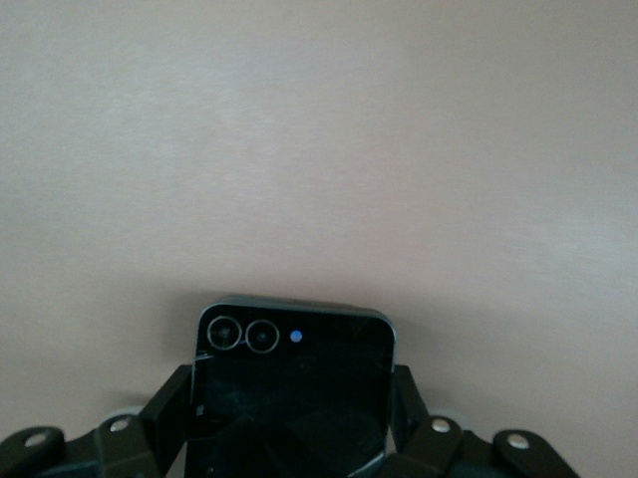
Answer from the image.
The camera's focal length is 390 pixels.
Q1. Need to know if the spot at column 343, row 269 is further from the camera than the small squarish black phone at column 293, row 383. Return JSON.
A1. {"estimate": true}

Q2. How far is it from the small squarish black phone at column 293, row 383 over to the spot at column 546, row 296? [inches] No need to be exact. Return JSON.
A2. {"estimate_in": 5}

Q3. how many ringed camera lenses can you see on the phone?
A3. Two.

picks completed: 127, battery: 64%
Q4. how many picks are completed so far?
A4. 127 picks.

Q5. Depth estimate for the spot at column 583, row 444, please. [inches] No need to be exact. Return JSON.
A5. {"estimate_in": 7}

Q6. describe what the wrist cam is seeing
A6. A dark phone sits at the bottom of the frame with its rear cameras visible, between two black gripper fingers. Behind it is a plain pale beige surface with soft shadows. The rest of the view is empty.

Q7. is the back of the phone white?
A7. No, it's black.

